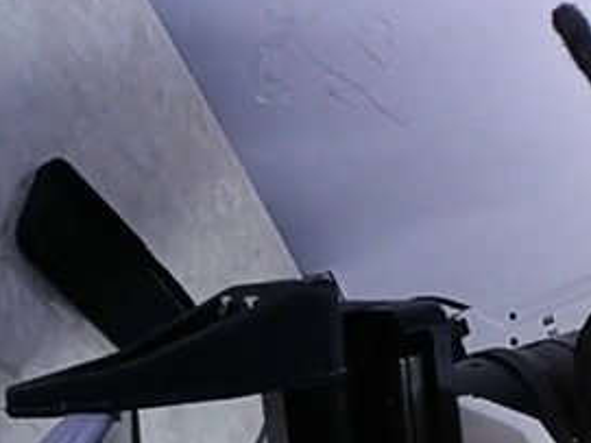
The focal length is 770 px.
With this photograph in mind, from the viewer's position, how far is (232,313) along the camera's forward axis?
0.563 feet

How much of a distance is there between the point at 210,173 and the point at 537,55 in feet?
1.123

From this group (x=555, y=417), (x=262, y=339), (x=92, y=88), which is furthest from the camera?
(x=92, y=88)

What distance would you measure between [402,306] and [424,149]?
60.3cm

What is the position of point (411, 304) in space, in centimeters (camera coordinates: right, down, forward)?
(2.8, 2.0, 18.3)

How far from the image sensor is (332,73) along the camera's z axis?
76.0 cm

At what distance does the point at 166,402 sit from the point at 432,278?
0.666 meters

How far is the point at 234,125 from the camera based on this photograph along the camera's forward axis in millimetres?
791

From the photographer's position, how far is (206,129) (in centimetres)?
67.7

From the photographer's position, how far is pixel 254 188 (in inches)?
28.79

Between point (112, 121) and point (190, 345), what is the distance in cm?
37.9

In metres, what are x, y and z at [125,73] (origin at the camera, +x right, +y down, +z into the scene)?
(-0.129, -0.114, 0.573)

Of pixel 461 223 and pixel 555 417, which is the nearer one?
pixel 555 417

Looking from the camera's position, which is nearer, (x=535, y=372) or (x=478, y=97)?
(x=535, y=372)

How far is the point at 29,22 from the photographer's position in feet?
1.544

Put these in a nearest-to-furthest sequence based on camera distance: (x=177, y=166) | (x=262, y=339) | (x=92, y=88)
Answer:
1. (x=262, y=339)
2. (x=92, y=88)
3. (x=177, y=166)

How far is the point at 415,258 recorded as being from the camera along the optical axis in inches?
31.72

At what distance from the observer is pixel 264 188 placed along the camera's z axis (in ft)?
2.645

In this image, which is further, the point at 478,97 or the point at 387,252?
the point at 387,252

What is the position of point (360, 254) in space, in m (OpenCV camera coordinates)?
(0.069, 0.034, 0.814)

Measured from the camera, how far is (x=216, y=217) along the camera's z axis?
61.9 cm

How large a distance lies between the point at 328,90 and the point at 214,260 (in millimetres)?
264

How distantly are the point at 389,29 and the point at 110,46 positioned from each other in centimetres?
29.5
